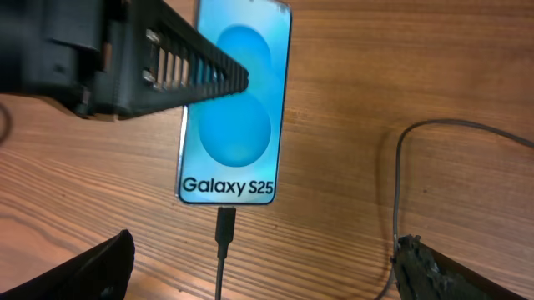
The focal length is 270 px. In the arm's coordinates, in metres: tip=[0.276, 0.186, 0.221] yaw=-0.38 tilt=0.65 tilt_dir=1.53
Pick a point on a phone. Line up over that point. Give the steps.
Phone: pixel (229, 155)
Going straight down, the gripper lands at: (313, 214)
Offset right in the image ≈ -0.042 m
Offset up in the image ≈ 0.045 m
Image right, in the arm's axes = (cos(yaw), sin(yaw)) = (cos(-0.38), sin(-0.38)) = (0.929, -0.371)
Image up, in the arm's axes = (-sin(yaw), cos(yaw)) = (0.371, 0.929)
Move = offset right * image right + offset up * image up = -0.042 * (0.929, -0.371) + 0.045 * (0.371, 0.929) = (-0.022, 0.057) m
Goal = tip + move = (0.276, 0.186) + (-0.022, 0.057) = (0.254, 0.243) m
Length of the move = sqrt((-0.022)^2 + 0.057^2) = 0.061 m
Lined up before the move (within 0.02 m)? 0.061 >= 0.02, so no
